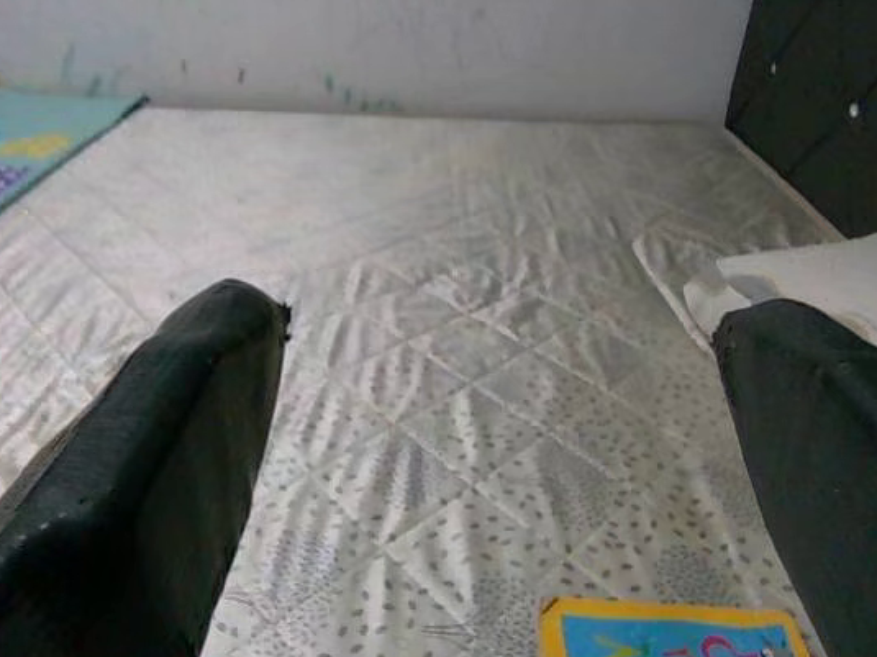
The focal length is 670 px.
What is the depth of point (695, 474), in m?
0.605
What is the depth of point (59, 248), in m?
0.912
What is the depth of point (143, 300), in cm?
80.6
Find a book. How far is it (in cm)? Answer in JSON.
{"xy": [679, 647], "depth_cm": 46.1}
